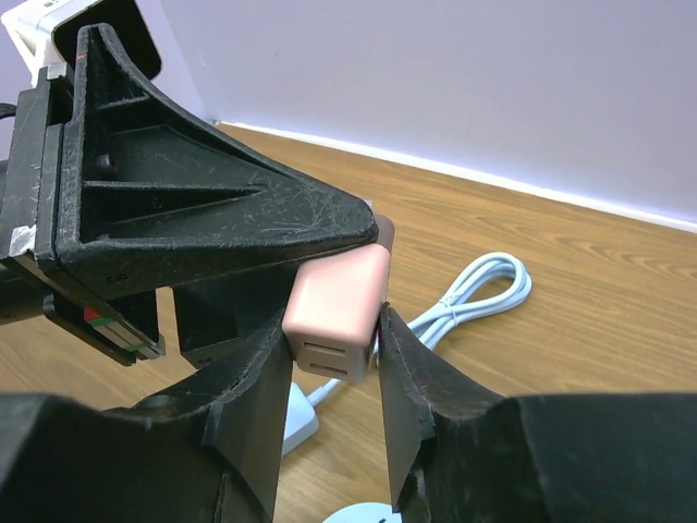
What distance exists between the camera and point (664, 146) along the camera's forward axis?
43.5 centimetres

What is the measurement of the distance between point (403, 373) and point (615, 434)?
2.36 inches

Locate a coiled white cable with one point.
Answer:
(479, 292)

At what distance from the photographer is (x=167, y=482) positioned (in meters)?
0.056

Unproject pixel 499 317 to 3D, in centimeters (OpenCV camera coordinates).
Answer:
(14.4, 5.1, 41.7)

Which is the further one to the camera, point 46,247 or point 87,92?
point 87,92

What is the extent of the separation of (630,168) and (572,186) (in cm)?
6.5

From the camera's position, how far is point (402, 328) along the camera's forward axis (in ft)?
0.404

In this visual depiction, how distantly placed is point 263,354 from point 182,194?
54 millimetres

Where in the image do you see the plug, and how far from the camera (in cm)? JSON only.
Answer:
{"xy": [335, 311], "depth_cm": 12.3}

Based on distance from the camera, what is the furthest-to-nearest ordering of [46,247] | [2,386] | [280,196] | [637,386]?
[2,386] > [637,386] > [280,196] > [46,247]

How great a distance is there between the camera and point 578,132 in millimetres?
472

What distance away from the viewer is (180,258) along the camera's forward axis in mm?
113

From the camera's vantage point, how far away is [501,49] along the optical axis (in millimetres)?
454

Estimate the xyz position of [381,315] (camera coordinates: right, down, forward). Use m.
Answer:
(0.010, 0.016, 0.136)

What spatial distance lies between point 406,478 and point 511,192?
1.692ft

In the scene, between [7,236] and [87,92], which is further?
[87,92]

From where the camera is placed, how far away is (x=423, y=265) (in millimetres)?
477

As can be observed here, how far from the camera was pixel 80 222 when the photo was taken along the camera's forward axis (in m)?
0.106
